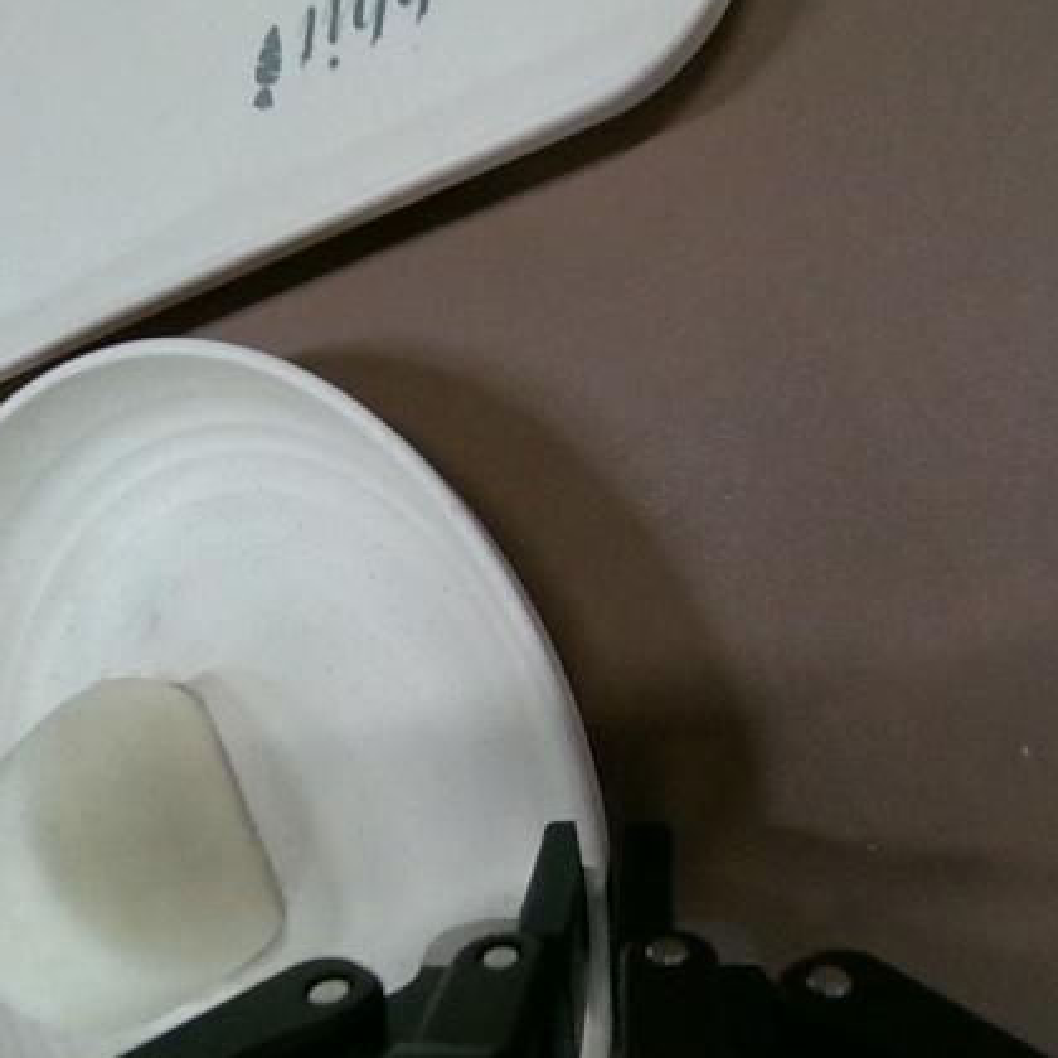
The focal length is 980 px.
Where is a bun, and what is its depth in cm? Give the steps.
Position in the image: (112, 852)
Edges: (41, 721), (163, 1014)
Apparent span = √((163 − 41)² + (1014 − 721)²) = 317 px
Actual span ≈ 5.7 cm
Distance from the camera = focal length × actual span / apparent span = 980 × 5.7 / 317 = 17.6 cm
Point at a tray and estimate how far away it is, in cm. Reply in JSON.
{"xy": [238, 117], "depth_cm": 20.2}
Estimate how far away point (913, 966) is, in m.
0.145
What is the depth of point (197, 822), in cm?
18.1
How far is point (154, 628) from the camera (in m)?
0.201
